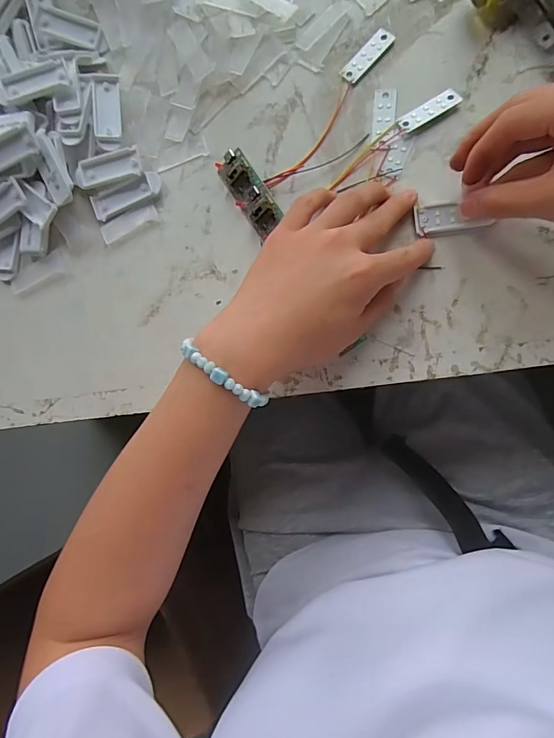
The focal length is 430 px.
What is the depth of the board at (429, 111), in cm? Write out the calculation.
Opposite edges: (399, 129), (459, 94)
True size ≈ 5.0 cm
Apparent size = √((459 - 399)² + (129 - 94)²) = 69 px
Depth = focal length · true size / apparent size = 430 · 5.0 / 69 = 31.2 cm
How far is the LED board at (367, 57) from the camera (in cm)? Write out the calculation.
Opposite edges: (389, 32), (343, 81)
True size ≈ 5.0 cm
Apparent size = √((389 - 343)² + (81 - 32)²) = 67 px
Depth = focal length · true size / apparent size = 430 · 5.0 / 67 = 32.1 cm
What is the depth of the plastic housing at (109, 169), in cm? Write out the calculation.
Opposite edges: (75, 180), (140, 160)
True size ≈ 5.2 cm
Apparent size = √((140 - 75)² + (180 - 160)²) = 68 px
Depth = focal length · true size / apparent size = 430 · 5.2 / 68 = 32.9 cm
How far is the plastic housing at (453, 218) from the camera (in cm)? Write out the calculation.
Opposite edges: (414, 228), (493, 220)
True size ≈ 5.6 cm
Apparent size = √((493 - 414)² + (228 - 220)²) = 79 px
Depth = focal length · true size / apparent size = 430 · 5.6 / 79 = 30.5 cm
